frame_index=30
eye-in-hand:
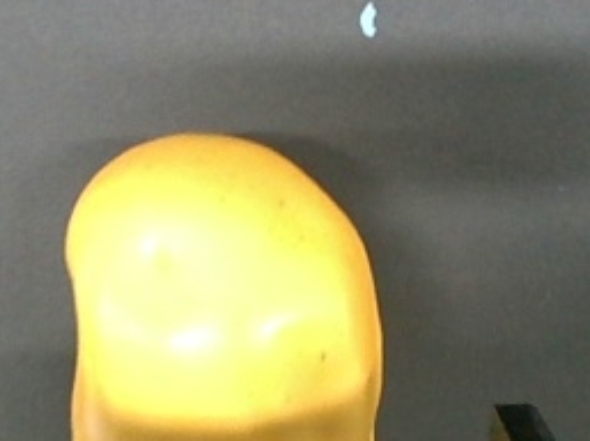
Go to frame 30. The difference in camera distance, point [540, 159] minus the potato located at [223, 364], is four centimetres.
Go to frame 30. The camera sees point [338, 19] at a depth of nineteen centimetres.
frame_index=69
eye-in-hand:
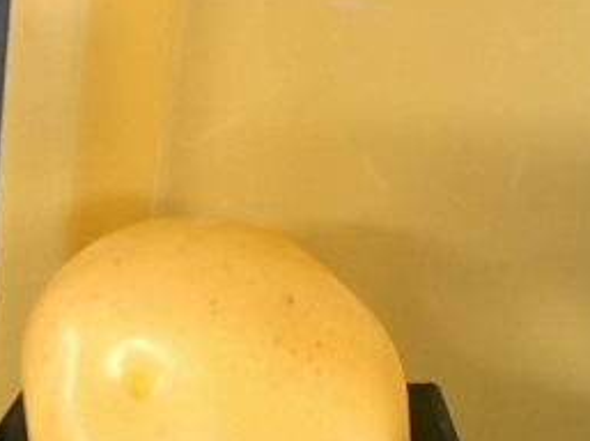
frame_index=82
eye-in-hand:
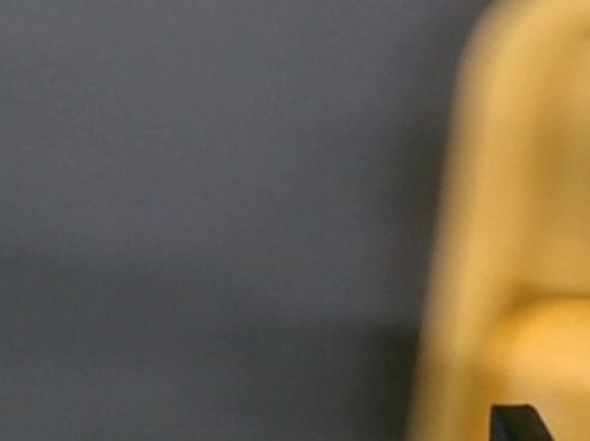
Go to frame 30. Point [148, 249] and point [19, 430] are eight centimetres apart.
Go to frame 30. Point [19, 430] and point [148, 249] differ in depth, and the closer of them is point [148, 249].
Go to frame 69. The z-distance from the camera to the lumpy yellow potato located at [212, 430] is twelve centimetres.
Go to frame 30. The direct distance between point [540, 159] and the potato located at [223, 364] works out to nine centimetres.
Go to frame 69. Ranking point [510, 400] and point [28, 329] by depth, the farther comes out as point [510, 400].
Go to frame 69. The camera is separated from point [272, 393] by thirteen centimetres.
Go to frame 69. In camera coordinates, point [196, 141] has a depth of eighteen centimetres.
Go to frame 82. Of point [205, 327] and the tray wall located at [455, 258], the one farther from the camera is point [205, 327].
